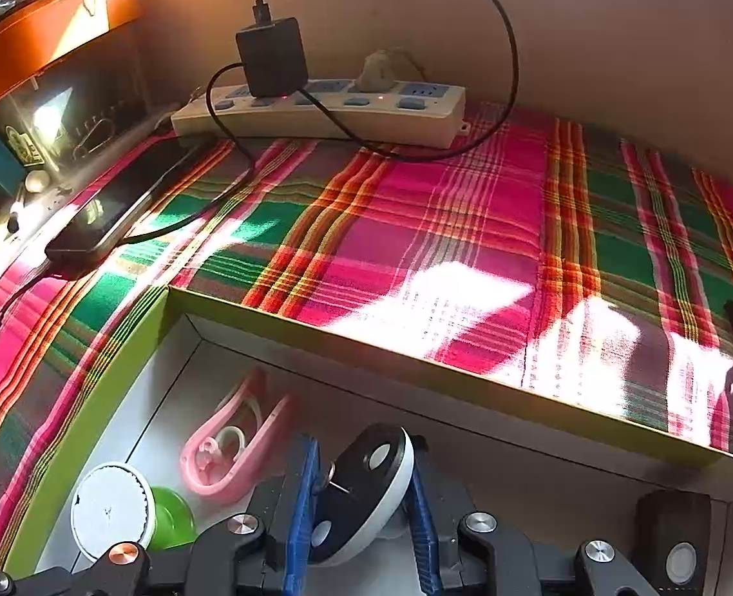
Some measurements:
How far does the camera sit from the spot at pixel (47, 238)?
In camera coordinates, the spot at pixel (47, 238) has a depth of 0.255 metres.
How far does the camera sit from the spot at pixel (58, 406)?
In camera coordinates, the spot at pixel (58, 406) has a depth of 0.150 metres.
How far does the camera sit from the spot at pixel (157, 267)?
In camera coordinates, the spot at pixel (157, 267) has a depth of 0.205 metres.
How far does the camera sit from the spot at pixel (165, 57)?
In camera coordinates, the spot at pixel (165, 57) has a depth of 0.385 metres.
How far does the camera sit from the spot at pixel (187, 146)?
In camera coordinates, the spot at pixel (187, 146) has a depth of 0.292 metres.
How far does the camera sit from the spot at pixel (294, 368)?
In camera coordinates, the spot at pixel (294, 368) has a depth of 0.144 metres.
